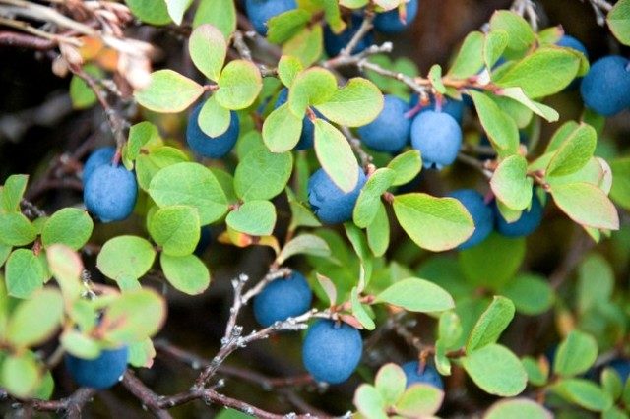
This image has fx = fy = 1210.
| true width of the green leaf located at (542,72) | 0.7 cm |
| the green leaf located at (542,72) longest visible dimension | 1.3 cm |
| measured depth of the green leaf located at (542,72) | 19.0 cm |
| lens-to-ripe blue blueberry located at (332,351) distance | 18.0 cm |
